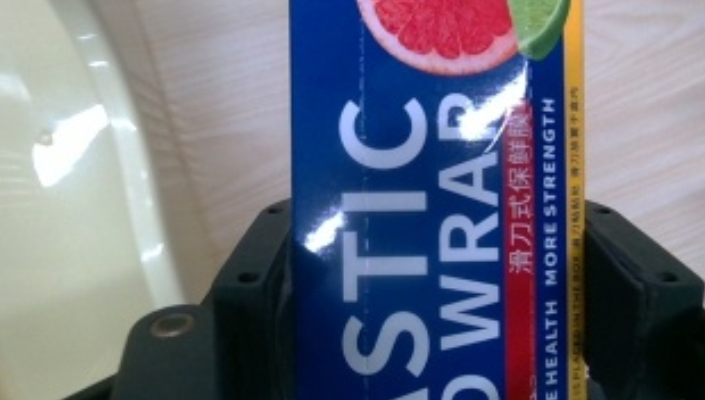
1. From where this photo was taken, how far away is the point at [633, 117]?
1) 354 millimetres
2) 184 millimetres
1
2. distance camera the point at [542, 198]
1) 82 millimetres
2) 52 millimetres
1
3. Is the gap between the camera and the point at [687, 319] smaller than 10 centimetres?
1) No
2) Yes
2
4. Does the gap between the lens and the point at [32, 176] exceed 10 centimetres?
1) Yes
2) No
1
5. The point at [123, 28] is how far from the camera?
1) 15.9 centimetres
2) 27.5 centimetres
2
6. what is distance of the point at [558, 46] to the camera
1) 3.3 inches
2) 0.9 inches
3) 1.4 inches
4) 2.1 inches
1
